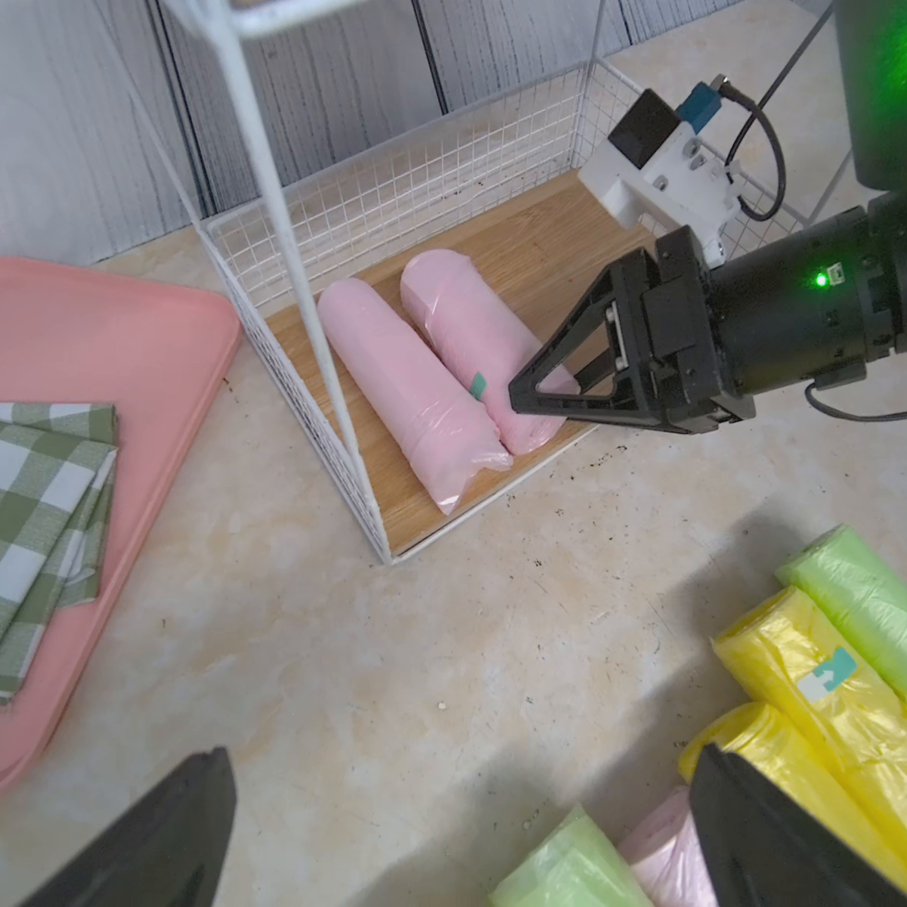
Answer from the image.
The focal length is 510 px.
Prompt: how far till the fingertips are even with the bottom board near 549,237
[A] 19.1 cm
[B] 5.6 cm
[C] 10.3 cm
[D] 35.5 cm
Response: D

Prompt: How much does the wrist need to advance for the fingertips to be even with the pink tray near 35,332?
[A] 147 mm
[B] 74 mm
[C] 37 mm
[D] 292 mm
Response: D

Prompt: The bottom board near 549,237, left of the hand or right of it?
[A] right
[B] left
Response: A

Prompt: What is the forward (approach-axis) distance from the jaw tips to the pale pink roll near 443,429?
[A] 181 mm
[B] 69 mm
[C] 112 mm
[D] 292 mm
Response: A

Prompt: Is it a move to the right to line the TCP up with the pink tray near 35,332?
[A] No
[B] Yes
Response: A

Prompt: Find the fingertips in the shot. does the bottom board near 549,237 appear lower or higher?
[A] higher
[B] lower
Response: A

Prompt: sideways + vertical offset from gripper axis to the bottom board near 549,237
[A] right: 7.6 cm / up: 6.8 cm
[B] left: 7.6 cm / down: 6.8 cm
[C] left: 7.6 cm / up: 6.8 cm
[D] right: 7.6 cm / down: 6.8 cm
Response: A

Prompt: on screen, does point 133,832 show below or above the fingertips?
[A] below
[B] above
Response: A

